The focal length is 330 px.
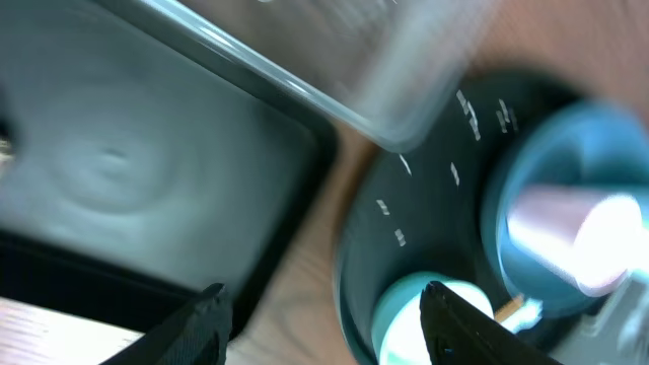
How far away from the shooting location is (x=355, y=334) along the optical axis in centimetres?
31.3

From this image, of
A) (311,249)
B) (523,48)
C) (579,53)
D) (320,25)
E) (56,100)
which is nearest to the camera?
(56,100)

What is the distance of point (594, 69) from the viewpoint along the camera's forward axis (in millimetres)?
349

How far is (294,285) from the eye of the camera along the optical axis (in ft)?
0.956

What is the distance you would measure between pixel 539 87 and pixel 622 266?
7.06 inches

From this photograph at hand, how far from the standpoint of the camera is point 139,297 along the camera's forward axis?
9.86 inches

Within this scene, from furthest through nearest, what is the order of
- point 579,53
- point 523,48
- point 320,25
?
point 579,53
point 523,48
point 320,25

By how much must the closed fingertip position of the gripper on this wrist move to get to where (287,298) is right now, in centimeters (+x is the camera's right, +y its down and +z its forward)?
(-3.4, 6.9, 19.7)

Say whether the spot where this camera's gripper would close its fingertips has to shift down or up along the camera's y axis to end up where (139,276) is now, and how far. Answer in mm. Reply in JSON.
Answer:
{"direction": "down", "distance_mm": 37}

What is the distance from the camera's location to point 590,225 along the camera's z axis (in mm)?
267

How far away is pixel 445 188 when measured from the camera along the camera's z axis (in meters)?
0.315

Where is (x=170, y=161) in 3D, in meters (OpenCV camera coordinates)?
(-0.113, -0.016, 0.238)

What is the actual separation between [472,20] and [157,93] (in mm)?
268

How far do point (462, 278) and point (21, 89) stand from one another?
39.7cm

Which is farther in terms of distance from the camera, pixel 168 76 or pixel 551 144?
pixel 551 144

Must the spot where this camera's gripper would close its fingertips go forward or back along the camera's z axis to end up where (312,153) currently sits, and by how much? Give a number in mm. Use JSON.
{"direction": "forward", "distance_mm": 174}

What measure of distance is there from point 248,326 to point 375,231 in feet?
0.457

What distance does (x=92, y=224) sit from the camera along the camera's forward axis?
0.231 m

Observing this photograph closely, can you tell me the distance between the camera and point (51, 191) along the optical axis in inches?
8.59

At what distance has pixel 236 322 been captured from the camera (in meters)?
0.281

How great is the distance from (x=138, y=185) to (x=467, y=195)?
290 millimetres

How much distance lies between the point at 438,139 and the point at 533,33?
0.144 metres

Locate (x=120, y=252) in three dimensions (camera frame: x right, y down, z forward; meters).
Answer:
(-0.152, 0.051, 0.240)

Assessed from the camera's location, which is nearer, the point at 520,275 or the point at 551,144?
the point at 551,144

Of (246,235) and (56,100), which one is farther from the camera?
(246,235)

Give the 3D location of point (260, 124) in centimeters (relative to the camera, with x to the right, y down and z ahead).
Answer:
(-5.1, -4.5, 25.2)

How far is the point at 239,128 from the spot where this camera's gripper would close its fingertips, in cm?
18.2
